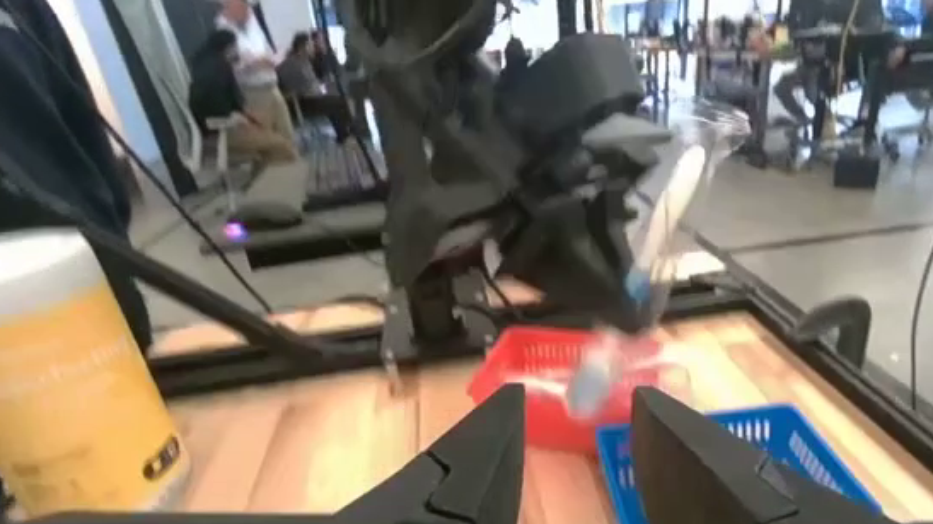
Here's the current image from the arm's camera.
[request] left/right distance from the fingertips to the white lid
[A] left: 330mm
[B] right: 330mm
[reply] [A]
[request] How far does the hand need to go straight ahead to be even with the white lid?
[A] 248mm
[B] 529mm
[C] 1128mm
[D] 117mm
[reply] [A]
